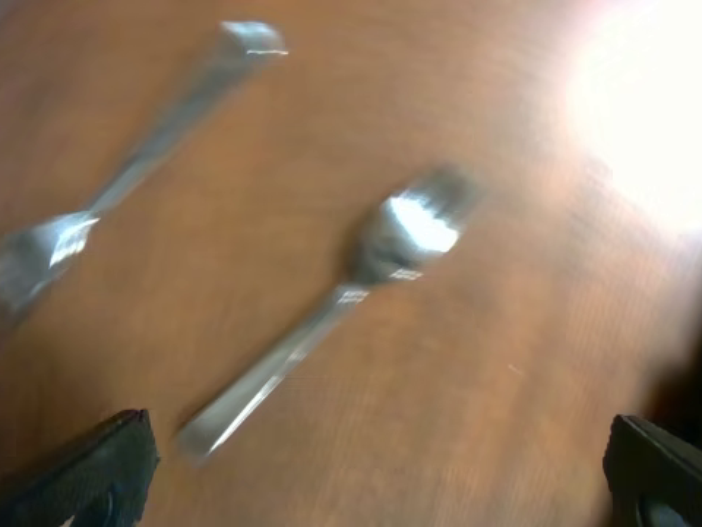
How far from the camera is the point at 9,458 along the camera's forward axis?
244mm

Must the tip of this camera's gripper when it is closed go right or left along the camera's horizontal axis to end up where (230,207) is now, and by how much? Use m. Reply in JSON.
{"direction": "left", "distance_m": 0.060}

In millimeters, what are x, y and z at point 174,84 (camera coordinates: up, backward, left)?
(82, -221, 80)

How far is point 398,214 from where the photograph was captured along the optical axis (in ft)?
0.706

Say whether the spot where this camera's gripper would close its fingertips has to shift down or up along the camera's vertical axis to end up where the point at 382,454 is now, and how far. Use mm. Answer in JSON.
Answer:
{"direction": "down", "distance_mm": 56}

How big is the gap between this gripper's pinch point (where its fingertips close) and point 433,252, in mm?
131

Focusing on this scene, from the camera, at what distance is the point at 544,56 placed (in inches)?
8.03

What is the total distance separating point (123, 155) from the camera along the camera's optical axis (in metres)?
0.225

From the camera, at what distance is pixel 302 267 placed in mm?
221

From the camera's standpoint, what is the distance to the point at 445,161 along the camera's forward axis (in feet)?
0.694

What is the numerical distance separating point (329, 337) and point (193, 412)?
76mm

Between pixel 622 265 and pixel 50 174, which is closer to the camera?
pixel 622 265

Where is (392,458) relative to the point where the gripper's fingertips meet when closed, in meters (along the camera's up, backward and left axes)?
(-0.059, -0.130, -0.016)

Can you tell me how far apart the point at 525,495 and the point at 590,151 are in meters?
0.162

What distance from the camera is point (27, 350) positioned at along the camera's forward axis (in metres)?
0.238

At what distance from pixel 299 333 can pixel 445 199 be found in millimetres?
91

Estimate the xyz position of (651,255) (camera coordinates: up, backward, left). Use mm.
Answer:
(4, -206, -136)

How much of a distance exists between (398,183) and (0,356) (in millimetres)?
212

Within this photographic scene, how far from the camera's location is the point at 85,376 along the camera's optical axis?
0.237 m

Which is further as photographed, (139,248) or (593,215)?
(139,248)

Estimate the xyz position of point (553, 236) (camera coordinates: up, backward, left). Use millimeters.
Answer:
(12, -210, -92)

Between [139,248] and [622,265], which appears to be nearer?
[622,265]

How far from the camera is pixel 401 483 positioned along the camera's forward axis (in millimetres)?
226

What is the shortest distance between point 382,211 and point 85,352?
15.9 centimetres

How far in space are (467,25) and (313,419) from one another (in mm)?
193
